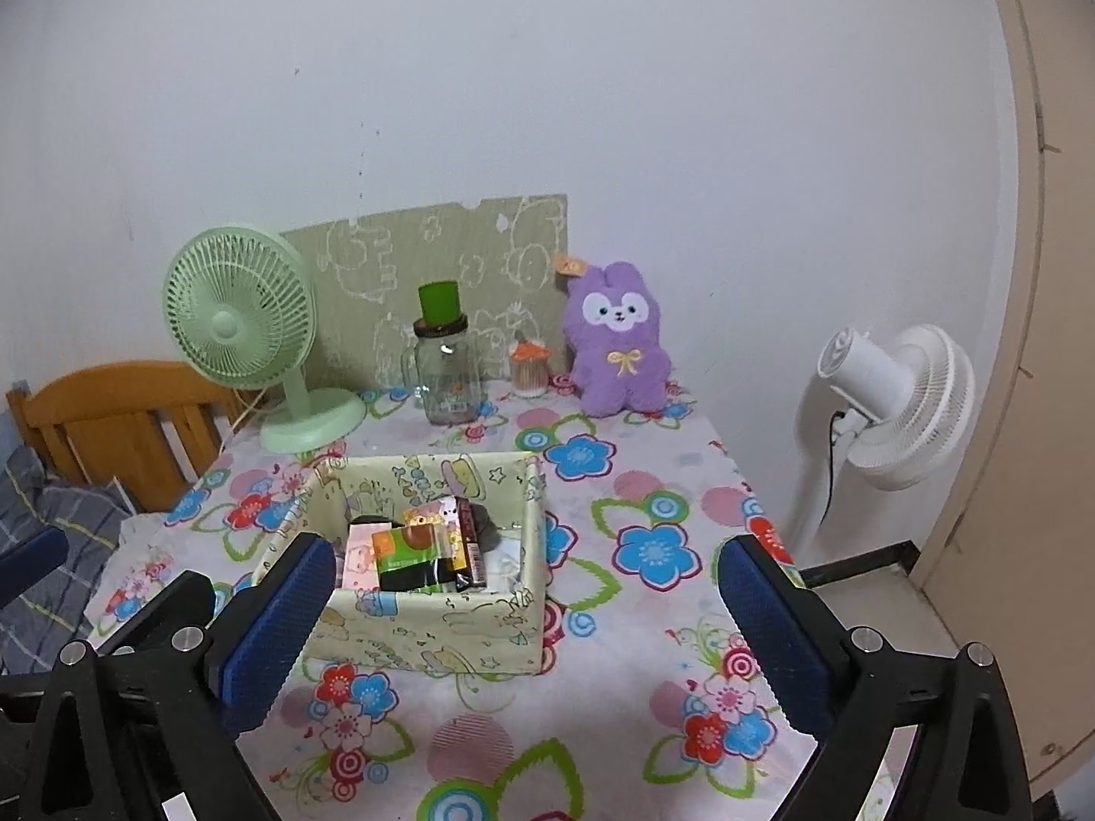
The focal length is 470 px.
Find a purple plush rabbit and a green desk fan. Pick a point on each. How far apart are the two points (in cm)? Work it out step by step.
Purple plush rabbit: pixel (612, 318), depth: about 62.1 cm
Green desk fan: pixel (238, 293), depth: about 45.5 cm
Offset in the image plane: about 44.4 cm
Depth offset = 62.1 - 45.5 = 16.6 cm
Distance = sqrt(offset in the image plane^2 + depth offset^2) = sqrt(44.4^2 + 16.6^2) = 47.4 cm
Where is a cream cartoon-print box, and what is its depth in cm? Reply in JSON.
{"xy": [472, 631], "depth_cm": 27.3}
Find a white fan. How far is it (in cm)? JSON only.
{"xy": [909, 393], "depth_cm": 55.8}
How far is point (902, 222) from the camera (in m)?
0.63
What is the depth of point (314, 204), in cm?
62.9
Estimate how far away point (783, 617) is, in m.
0.08
